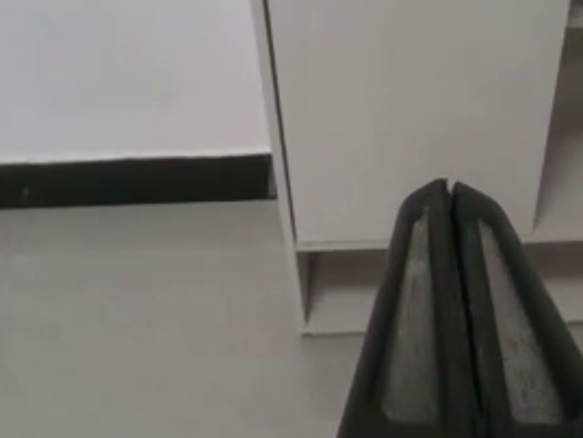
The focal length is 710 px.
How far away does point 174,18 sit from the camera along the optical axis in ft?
2.445

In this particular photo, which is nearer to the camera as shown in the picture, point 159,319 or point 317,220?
point 317,220

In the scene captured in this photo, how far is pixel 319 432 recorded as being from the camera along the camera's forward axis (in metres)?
0.625

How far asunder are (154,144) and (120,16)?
0.151 m

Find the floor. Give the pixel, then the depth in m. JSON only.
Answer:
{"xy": [27, 404], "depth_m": 0.686}

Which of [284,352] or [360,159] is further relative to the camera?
[284,352]

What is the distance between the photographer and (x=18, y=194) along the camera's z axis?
882mm

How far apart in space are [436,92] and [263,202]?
0.386 meters

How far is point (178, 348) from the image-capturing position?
2.349 feet

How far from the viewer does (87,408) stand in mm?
674

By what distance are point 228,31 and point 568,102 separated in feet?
1.217

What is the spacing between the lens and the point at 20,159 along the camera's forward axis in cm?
85.9

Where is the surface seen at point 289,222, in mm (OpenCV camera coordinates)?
(0, 3, 593)

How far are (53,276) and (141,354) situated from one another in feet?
0.530

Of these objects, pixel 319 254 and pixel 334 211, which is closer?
pixel 334 211

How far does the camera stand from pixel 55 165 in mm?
857

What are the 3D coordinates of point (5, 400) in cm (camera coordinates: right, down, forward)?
(-25.7, 16.6, 69.2)

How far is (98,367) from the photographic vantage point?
708mm
